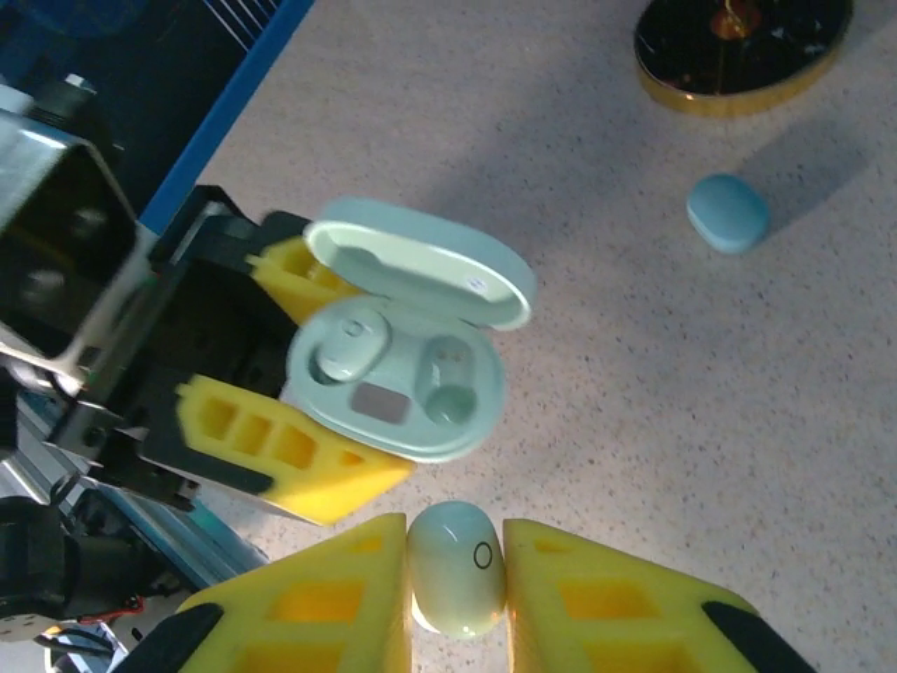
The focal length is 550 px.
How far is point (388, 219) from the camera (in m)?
0.125
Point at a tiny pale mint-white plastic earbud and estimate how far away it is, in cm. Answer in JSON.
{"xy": [456, 575], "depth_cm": 8.3}
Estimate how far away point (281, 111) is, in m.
0.645
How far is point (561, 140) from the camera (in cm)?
48.0
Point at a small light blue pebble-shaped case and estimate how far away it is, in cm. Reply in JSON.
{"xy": [729, 213], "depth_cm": 37.5}
